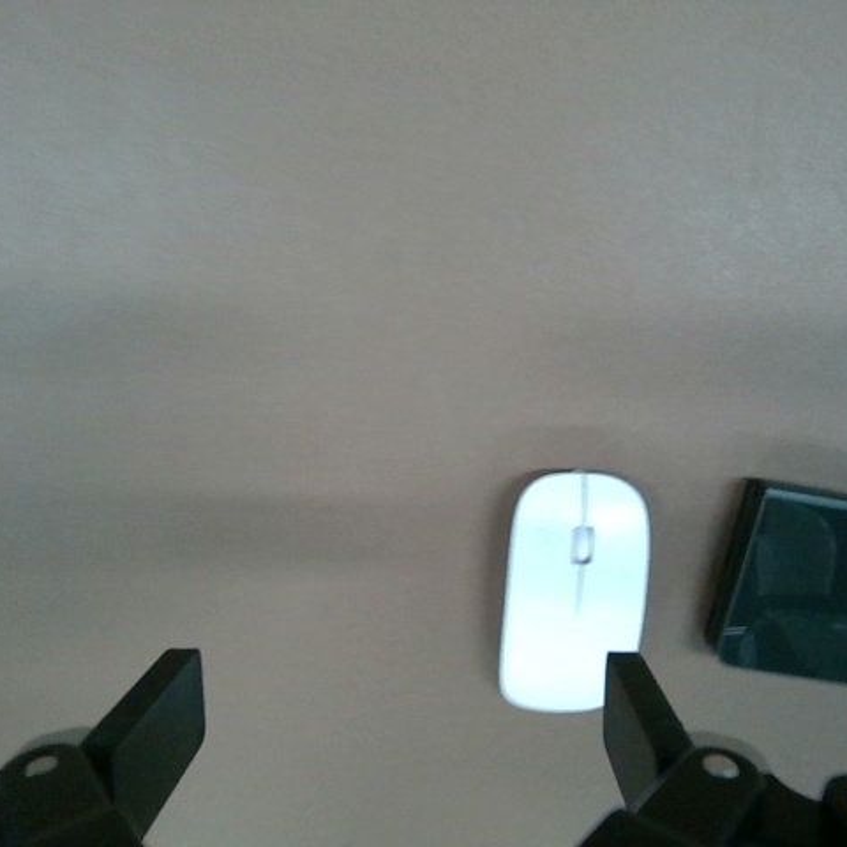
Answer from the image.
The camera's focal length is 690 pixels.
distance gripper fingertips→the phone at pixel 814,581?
21.4 centimetres
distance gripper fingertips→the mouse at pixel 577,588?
12.9 centimetres
